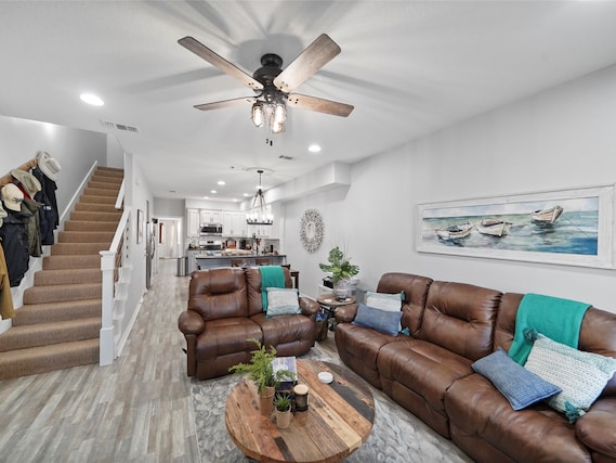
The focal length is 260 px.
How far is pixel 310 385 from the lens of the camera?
1846 mm

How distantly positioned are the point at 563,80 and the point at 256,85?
248 cm

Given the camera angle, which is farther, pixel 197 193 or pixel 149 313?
pixel 197 193

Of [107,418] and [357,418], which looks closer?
[357,418]

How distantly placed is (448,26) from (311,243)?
182 inches

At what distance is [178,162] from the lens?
455 cm

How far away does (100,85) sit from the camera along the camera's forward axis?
218cm

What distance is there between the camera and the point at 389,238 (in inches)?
153

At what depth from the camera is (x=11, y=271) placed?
2.76 meters

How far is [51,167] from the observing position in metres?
3.46

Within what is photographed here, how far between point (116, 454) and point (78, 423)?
1.85 ft

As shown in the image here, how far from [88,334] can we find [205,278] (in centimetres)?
152

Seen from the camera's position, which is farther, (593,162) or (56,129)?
(56,129)

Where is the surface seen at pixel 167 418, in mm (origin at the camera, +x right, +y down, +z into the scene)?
(-1151, 1518, 2103)

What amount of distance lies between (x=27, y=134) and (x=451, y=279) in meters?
5.46

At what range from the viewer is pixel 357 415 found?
1.55m

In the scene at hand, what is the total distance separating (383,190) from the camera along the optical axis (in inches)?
157

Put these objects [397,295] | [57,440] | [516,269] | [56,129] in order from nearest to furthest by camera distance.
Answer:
[57,440] → [516,269] → [397,295] → [56,129]

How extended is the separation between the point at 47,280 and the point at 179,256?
19.8 feet

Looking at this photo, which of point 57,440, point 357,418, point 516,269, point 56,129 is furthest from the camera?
point 56,129

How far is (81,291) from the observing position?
3.48 meters

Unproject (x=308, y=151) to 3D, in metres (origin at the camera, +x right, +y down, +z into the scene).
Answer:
(-0.01, -1.23, 3.98)

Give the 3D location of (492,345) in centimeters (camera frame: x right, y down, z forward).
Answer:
(157, 97, 225)
